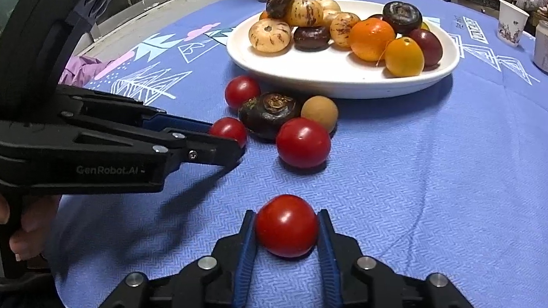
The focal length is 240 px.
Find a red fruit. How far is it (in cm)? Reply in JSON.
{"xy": [285, 226], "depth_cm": 10.4}
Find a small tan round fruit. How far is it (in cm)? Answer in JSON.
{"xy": [270, 36], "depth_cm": 23.4}
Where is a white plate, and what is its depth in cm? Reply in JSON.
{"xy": [331, 72], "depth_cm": 21.7}
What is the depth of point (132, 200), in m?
0.15
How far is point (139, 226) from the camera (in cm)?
13.6
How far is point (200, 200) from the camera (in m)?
0.15
